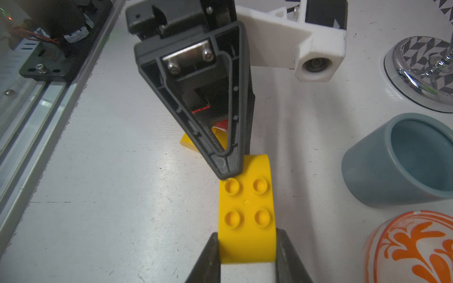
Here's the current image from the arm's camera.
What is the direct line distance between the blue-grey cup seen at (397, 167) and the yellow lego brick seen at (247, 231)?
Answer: 13.8 centimeters
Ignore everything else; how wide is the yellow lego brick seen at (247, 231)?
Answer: 3.1 centimeters
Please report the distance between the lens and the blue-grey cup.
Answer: 13.1 centimeters
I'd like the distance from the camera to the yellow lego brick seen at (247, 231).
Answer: 8.4 centimeters
